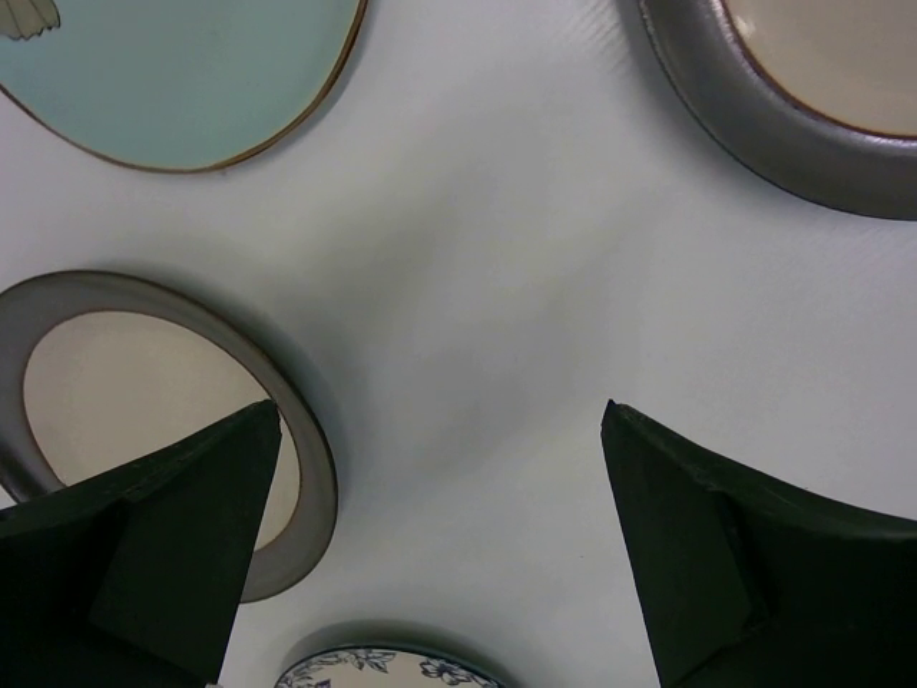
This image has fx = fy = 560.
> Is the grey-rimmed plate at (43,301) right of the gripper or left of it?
left
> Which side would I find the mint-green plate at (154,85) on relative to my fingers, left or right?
left
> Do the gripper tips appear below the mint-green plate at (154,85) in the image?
yes
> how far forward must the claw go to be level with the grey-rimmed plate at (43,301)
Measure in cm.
12
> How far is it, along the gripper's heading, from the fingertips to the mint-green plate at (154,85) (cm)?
17
